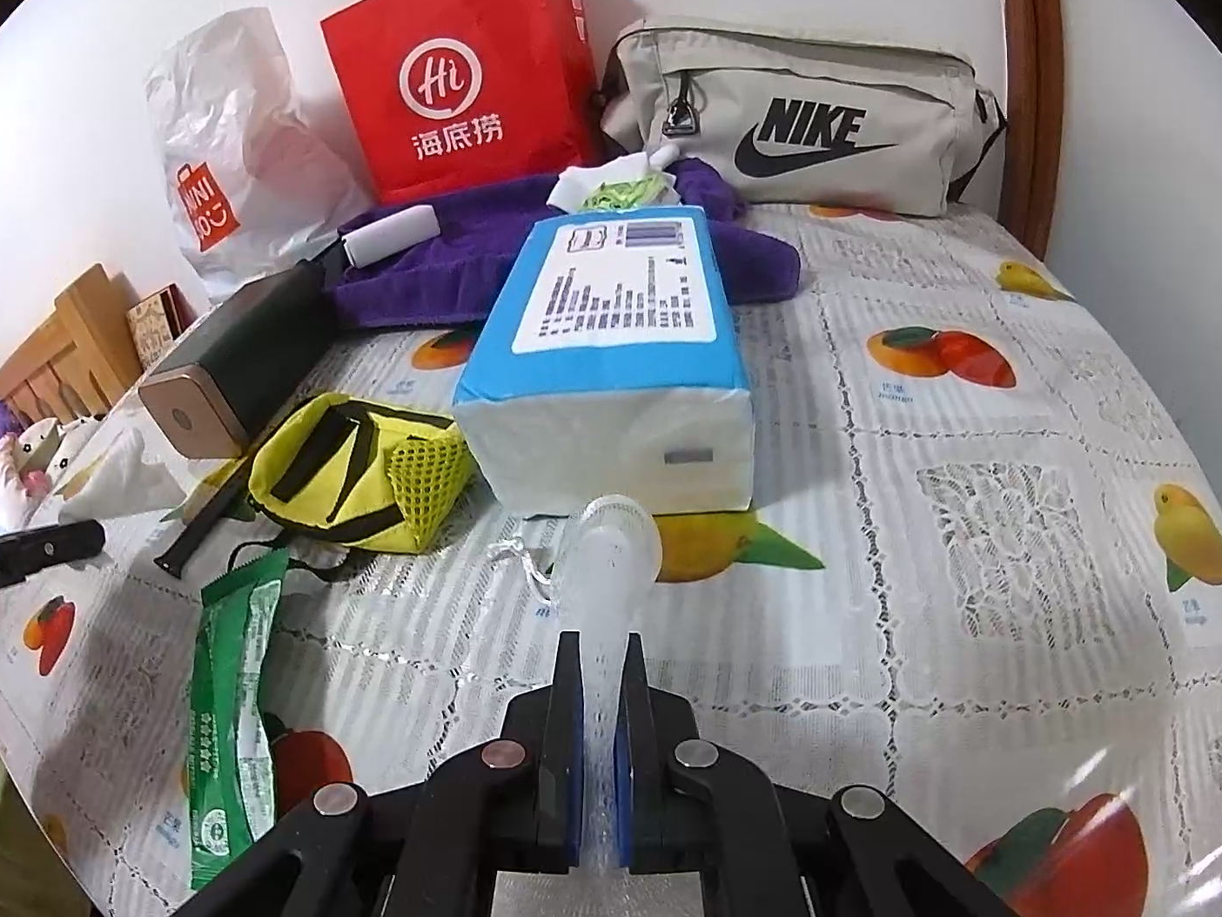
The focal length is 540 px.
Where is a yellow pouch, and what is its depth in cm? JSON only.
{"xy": [396, 482], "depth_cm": 18.1}
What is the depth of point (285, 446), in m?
0.212
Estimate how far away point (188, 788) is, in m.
0.123
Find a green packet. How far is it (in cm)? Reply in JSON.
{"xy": [227, 754], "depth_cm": 12.8}
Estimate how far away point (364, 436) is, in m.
0.219
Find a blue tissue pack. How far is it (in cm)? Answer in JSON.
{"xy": [604, 376], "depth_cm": 14.9}
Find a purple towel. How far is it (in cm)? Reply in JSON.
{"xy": [449, 279], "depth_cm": 28.4}
